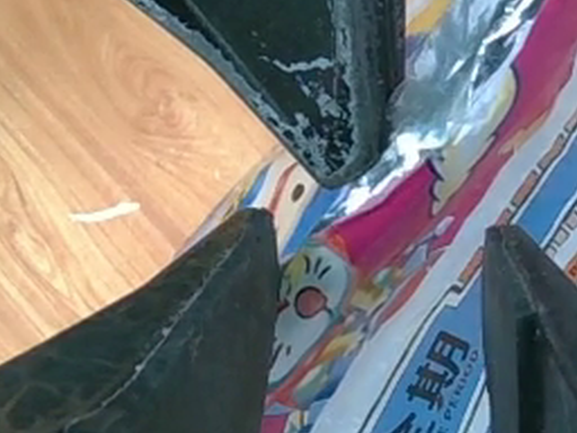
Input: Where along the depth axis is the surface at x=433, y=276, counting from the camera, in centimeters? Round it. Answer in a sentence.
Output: In camera coordinates, the surface at x=433, y=276 has a depth of 17 centimeters.
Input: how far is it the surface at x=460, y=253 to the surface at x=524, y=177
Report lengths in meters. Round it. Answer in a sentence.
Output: The 3D distance between the surface at x=460, y=253 and the surface at x=524, y=177 comes to 0.02 meters.
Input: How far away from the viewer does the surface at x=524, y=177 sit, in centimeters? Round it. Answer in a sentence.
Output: The surface at x=524, y=177 lies at roughly 17 centimeters from the camera.
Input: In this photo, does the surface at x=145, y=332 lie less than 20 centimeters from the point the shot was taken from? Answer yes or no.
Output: Yes
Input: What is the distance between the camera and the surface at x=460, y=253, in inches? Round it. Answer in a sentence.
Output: Along the camera's viewing axis, the surface at x=460, y=253 is 7 inches out.
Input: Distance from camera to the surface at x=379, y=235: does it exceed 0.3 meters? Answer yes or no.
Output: No
